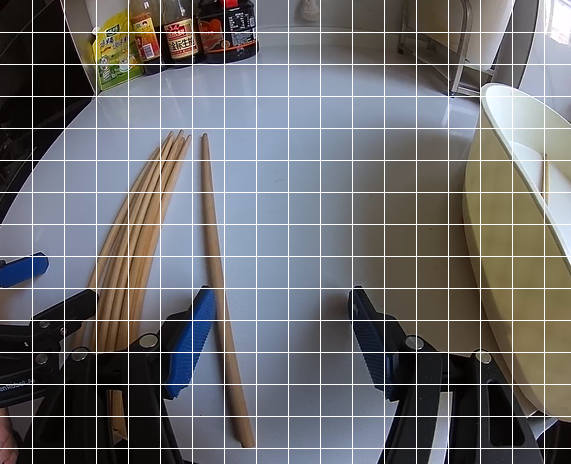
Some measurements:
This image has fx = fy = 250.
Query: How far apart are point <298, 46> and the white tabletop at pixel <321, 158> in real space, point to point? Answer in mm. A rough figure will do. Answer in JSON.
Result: {"value_mm": 359}
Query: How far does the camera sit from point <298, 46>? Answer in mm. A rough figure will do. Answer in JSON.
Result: {"value_mm": 385}
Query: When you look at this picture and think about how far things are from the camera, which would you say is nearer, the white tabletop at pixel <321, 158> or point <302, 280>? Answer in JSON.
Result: {"value": "point <302, 280>"}
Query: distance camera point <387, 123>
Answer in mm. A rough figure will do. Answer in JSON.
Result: {"value_mm": 215}
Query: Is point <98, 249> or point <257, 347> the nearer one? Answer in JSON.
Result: {"value": "point <257, 347>"}
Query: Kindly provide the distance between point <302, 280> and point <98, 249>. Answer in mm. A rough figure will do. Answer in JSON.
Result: {"value_mm": 152}
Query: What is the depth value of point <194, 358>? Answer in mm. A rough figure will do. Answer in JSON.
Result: {"value_mm": 84}
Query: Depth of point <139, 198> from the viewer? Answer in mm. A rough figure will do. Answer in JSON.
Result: {"value_mm": 164}
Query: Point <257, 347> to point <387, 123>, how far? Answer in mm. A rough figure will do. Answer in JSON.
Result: {"value_mm": 223}
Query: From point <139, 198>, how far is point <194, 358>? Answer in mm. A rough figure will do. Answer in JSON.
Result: {"value_mm": 131}
